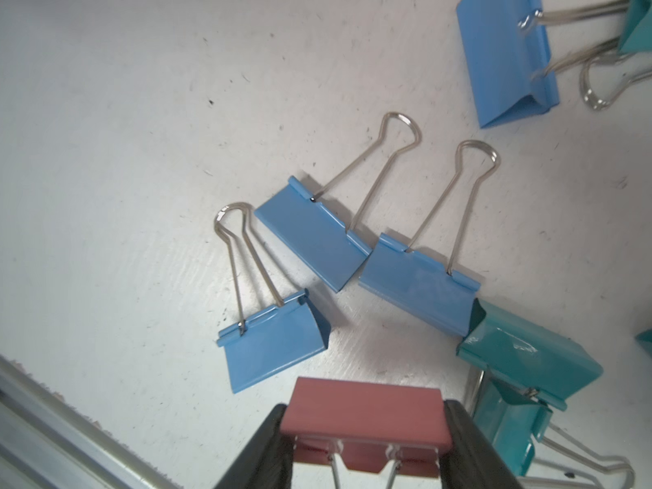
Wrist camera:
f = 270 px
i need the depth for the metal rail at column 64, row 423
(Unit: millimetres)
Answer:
around 162 mm
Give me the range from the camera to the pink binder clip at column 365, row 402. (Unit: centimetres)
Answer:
around 7.9 cm
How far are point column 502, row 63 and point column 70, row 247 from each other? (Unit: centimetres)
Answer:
around 22.1 cm
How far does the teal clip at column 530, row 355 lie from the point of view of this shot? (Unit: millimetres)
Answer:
around 105 mm
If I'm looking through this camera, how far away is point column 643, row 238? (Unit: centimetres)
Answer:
around 10.8 cm
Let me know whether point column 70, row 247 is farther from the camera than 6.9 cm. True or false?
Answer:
true
